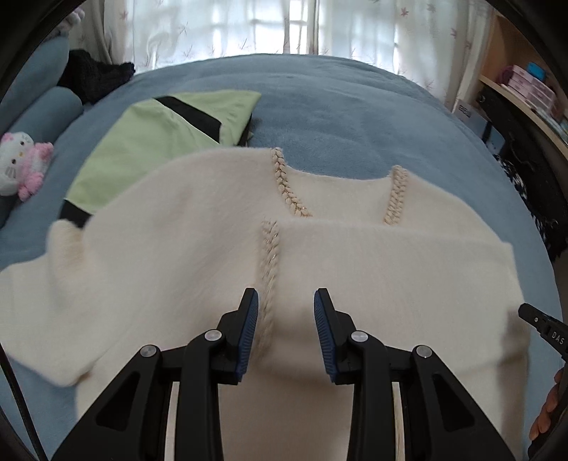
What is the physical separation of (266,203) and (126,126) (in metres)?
0.307

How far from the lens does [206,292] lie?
0.166m

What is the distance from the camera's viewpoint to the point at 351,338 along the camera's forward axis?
0.076 metres

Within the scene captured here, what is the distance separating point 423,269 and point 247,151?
0.766 feet

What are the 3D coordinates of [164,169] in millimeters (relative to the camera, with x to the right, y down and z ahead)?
(-128, -77, 204)

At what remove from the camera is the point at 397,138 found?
0.346m

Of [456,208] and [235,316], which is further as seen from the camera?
[456,208]

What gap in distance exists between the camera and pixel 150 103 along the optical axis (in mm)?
301

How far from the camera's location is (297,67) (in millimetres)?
559

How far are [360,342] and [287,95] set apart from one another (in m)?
0.481

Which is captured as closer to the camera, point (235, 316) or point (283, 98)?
point (235, 316)

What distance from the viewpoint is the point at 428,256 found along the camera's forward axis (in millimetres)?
204

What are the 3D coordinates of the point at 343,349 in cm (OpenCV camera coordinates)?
(2.3, 4.1, 7.3)

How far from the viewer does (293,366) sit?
0.467 ft

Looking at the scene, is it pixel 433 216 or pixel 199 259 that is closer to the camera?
pixel 199 259

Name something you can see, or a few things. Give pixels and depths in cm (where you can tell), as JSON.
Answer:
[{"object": "plush toy", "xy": [21, 163]}, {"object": "large cream fuzzy garment", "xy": [198, 248], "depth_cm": 17.9}]

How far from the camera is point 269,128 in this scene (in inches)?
12.90

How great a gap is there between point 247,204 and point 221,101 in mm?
204
